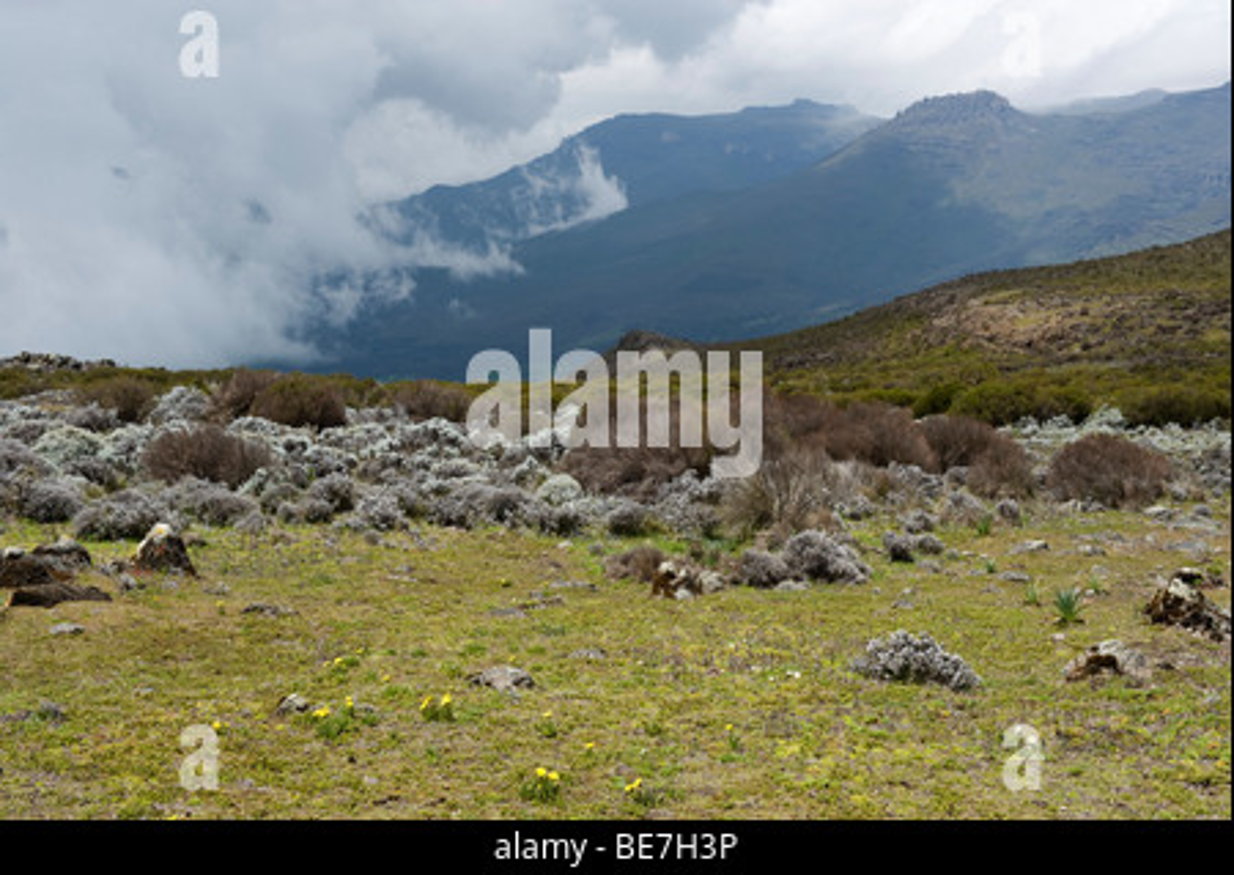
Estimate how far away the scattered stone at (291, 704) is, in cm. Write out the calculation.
Edge pixels: (275, 709), (311, 705)
Real size ≈ 27.0 cm
Apparent size = √((311 - 275)² + (709 - 705)²) = 36 px
Focal length ≈ 830 px
Depth = focal length · real size / apparent size = 830 · 27.0 / 36 = 622.5 cm
